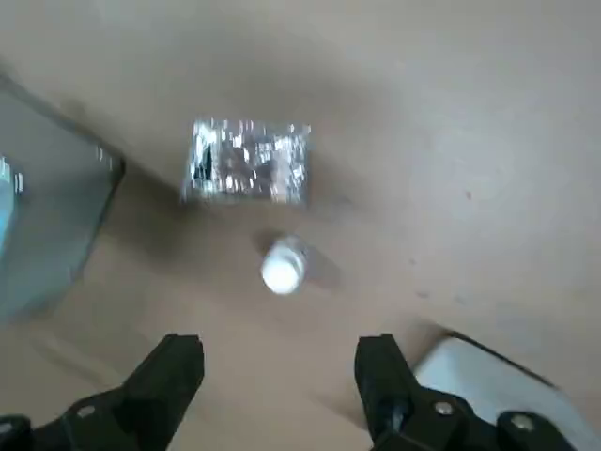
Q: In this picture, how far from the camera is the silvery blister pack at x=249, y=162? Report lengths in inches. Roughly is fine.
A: Approximately 13in.
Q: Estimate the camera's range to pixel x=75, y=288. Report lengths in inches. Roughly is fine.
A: Approximately 16in.
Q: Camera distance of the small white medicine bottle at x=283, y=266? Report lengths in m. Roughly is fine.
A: Approximately 0.30m.
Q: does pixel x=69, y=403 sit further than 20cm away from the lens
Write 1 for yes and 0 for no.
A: 1
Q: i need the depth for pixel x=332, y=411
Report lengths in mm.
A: Approximately 414mm.
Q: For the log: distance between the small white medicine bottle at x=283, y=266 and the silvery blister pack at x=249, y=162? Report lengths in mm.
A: Approximately 107mm.
